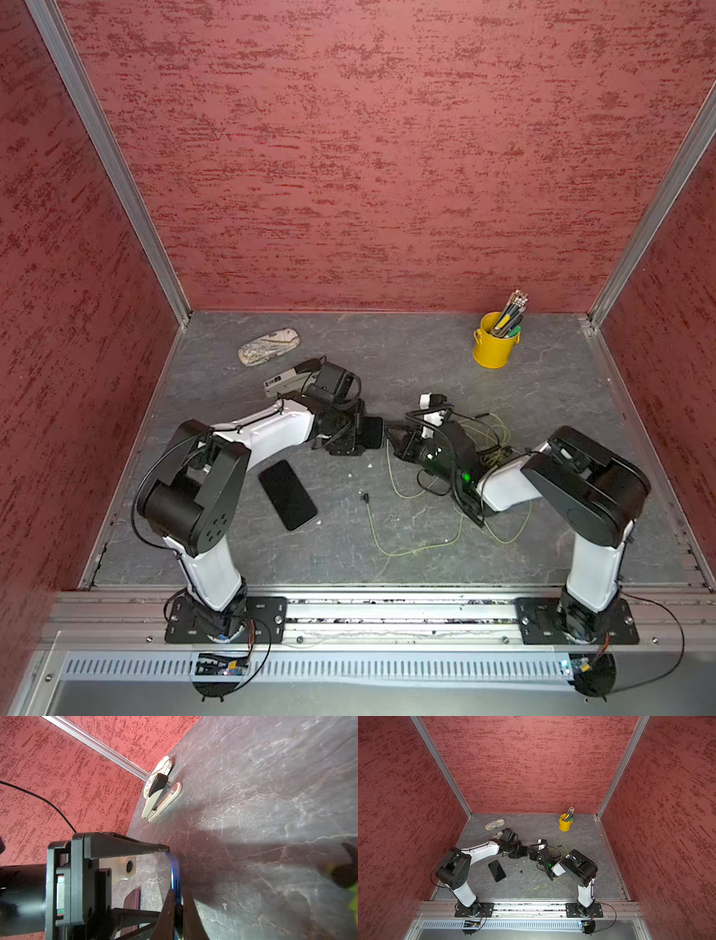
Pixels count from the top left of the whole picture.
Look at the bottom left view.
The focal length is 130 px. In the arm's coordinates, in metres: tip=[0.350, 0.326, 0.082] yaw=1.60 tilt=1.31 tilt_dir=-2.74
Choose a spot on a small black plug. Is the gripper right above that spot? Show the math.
Small black plug: pixel (179, 911)
Going straight down, the gripper lands at: (232, 906)
Gap right in the image ≈ 0.011 m (measured parallel to the ground, though from here the point appears left of the landing spot)
Gap up in the image ≈ -0.009 m
Image right, in the arm's axes = (cos(yaw), sin(yaw)) = (cos(1.60), sin(1.60)) = (-0.029, 1.000)
Image up, in the arm's axes = (-sin(yaw), cos(yaw)) = (-1.000, -0.029)
Move = gap right × image right + gap up × image up = 0.011 × (-0.029, 1.000) + (-0.009) × (-1.000, -0.029) = (0.009, 0.011) m
Target = tip + move = (0.350, 0.326) + (0.009, 0.011) = (0.359, 0.337) m
Distance to move = √(0.009² + 0.011²) = 0.014 m
Lined up (within 0.02 m)? 0.014 < 0.02, so yes
